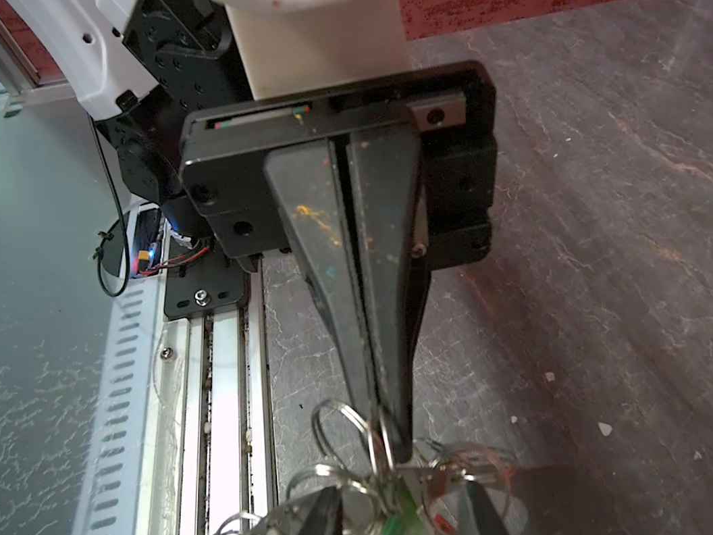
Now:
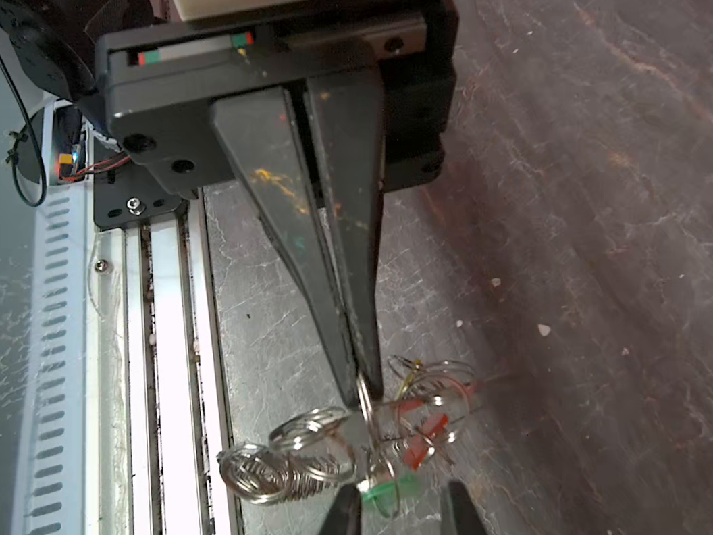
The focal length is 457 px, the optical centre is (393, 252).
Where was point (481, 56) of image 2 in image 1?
[522, 160]
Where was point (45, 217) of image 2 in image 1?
[121, 307]
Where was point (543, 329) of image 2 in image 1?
[604, 428]
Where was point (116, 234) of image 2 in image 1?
[182, 324]
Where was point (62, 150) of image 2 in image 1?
[141, 248]
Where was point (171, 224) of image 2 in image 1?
[232, 315]
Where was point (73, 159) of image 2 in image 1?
[150, 256]
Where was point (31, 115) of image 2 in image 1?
[123, 216]
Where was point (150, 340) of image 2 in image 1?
[205, 428]
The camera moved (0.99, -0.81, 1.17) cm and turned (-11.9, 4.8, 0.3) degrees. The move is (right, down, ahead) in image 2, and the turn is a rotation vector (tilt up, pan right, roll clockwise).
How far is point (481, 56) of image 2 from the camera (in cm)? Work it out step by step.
Same point in image 1: (522, 160)
Lens distortion: small, but non-square pixels can throw off triangulation
Estimated depth ≈ 45.0 cm
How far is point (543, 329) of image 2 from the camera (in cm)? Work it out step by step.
Same point in image 1: (604, 428)
Lens distortion: small, but non-square pixels can throw off triangulation
Estimated depth ≈ 34.0 cm
